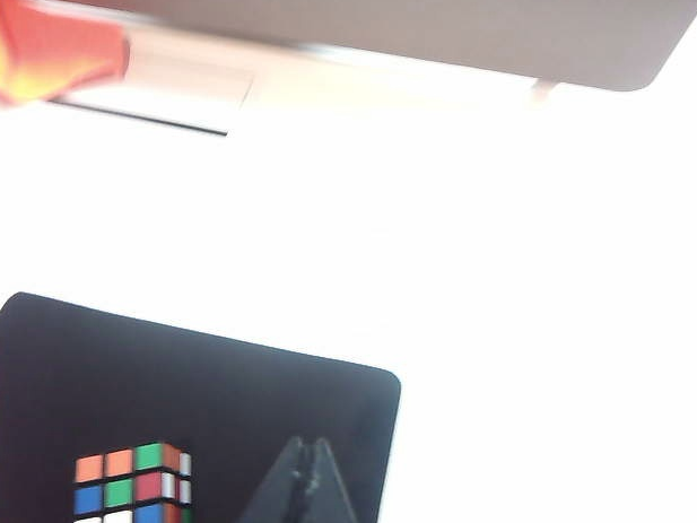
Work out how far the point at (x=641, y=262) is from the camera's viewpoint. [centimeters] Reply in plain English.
Along the camera's viewing axis, the point at (x=641, y=262) is 47.7 cm out.
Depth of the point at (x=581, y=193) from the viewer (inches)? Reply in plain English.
The point at (x=581, y=193) is at a depth of 20.2 in.
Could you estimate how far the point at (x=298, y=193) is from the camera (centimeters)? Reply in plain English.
The distance from the camera to the point at (x=298, y=193) is 51.9 cm.
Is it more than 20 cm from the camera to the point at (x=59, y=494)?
Yes.
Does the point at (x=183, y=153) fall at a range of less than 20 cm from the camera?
No.
